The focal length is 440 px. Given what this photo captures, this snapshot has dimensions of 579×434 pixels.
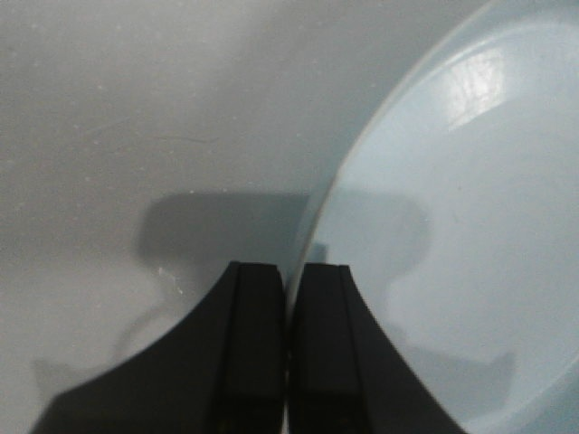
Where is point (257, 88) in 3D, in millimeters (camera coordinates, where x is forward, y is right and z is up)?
(121, -9, 30)

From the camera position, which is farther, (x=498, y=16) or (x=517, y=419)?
(x=517, y=419)

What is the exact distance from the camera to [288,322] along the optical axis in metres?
0.10

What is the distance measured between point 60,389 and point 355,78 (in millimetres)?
130

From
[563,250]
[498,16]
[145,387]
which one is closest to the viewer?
[145,387]

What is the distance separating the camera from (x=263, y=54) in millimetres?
118

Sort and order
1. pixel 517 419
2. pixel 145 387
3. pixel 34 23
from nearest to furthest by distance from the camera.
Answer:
pixel 145 387 < pixel 34 23 < pixel 517 419

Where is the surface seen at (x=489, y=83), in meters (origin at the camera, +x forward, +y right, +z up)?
(0.131, 0.058, 0.033)

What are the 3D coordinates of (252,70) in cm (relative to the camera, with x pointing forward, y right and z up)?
(11.9, -1.0, 3.4)

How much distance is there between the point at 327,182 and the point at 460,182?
0.136 ft

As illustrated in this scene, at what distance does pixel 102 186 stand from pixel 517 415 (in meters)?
0.18

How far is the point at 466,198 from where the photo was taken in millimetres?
141

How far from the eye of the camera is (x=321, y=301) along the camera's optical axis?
9.8 cm

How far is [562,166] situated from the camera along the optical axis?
15.0 centimetres

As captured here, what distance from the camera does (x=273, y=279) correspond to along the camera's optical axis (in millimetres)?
106

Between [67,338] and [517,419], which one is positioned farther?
[517,419]

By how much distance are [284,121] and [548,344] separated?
0.14m

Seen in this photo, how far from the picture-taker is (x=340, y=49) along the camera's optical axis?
12.2 cm

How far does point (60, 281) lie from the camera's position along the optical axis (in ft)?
0.41

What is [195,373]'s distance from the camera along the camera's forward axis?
0.230ft

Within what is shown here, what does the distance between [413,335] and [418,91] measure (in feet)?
0.27

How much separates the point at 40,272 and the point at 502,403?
0.17m

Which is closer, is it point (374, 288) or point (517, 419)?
point (374, 288)
